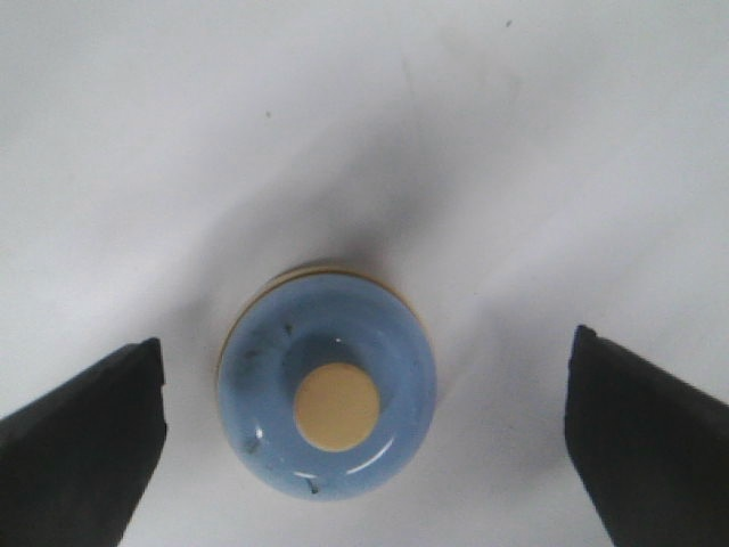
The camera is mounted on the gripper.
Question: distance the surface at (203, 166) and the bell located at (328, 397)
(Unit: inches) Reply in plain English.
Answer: Looks like 3.1 in.

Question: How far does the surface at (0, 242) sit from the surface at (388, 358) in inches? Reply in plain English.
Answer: Around 4.5 in.

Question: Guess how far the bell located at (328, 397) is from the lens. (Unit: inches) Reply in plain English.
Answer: The depth is 5.0 in.

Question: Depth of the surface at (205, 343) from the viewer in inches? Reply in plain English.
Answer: Roughly 6.5 in.

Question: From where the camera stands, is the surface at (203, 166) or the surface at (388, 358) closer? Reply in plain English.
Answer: Looks like the surface at (388, 358).

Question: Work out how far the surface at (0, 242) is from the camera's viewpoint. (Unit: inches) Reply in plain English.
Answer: 6.2 in from the camera.

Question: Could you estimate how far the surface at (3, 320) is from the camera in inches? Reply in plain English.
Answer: That's 6.2 in.

